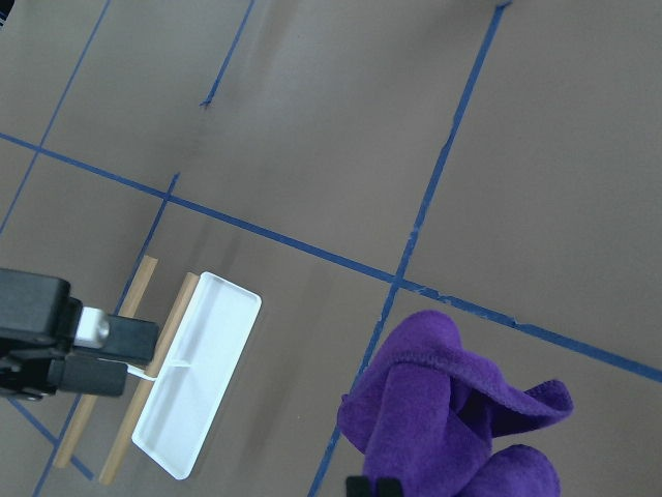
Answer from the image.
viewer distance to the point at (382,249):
545 millimetres
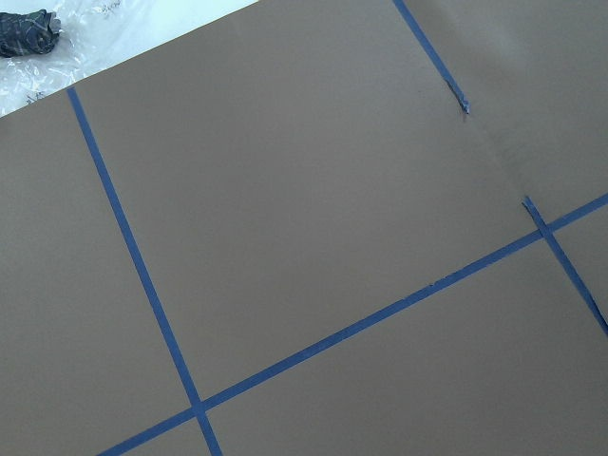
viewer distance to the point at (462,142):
494 millimetres
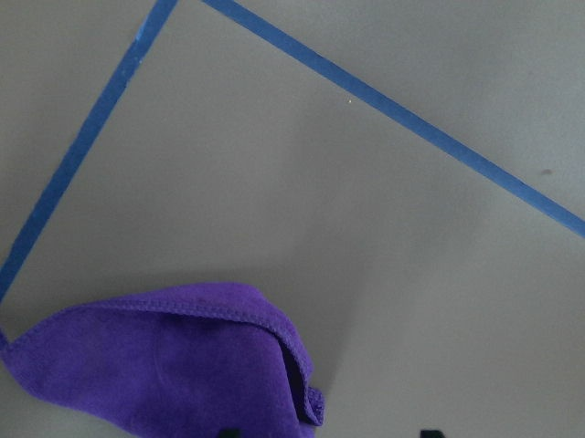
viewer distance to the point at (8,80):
232 millimetres
